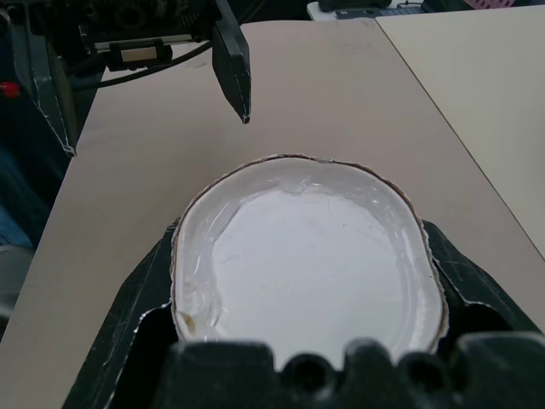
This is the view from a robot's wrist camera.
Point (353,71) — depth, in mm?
451 millimetres
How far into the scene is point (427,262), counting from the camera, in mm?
72 millimetres
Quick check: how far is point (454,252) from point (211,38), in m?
0.18 metres
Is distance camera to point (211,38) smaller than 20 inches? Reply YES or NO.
YES
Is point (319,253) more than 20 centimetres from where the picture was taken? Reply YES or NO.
NO
